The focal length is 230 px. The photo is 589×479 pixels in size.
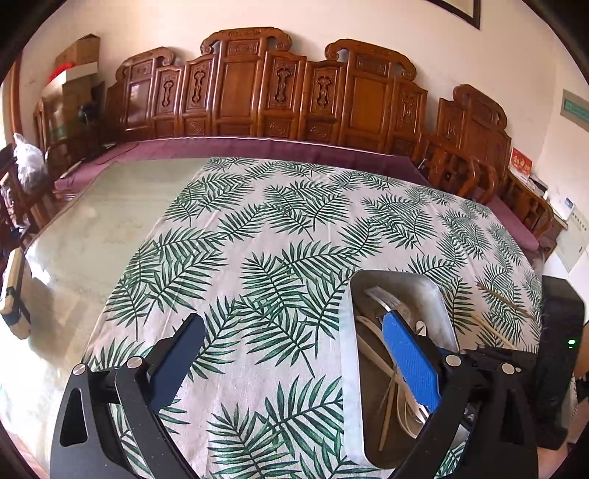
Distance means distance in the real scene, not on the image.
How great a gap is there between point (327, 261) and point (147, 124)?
1.472 meters

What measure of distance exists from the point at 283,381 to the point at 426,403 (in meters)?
0.169

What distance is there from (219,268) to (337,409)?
8.95 inches

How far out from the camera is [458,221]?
1.565 feet

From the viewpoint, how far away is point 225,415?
167 mm

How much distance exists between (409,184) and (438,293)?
0.456 m

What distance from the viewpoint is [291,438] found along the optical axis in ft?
0.518

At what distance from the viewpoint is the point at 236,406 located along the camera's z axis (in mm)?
176

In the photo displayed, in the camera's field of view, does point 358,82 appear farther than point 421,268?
Yes

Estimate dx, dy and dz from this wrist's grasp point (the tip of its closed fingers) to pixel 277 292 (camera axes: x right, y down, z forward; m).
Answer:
(-0.021, 0.017, 0.151)

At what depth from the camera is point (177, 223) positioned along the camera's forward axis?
1.177 feet

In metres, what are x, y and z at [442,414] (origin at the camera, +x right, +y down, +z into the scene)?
(0.044, 0.048, 0.043)

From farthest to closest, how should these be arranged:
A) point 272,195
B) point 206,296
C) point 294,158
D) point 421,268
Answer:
1. point 294,158
2. point 272,195
3. point 421,268
4. point 206,296

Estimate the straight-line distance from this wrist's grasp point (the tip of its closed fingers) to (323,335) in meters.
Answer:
0.133

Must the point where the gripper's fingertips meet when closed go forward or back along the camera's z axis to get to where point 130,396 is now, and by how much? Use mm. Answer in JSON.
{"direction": "back", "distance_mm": 83}

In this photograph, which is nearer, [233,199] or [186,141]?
[233,199]

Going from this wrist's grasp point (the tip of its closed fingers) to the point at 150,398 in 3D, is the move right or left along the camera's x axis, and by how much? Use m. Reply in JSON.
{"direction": "left", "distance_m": 0.049}

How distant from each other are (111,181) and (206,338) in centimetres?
57.3

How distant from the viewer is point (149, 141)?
1052mm

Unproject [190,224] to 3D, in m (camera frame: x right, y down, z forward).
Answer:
(-0.179, -0.045, 0.359)

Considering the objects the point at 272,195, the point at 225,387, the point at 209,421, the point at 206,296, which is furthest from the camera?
the point at 272,195

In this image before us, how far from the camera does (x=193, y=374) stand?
0.192 m

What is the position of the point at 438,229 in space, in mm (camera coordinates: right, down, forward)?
(326, -48, 433)

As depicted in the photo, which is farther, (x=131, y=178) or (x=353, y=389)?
(x=131, y=178)

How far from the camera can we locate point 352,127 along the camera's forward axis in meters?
1.060

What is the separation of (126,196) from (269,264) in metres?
0.399

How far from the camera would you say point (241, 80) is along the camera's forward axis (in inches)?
37.49
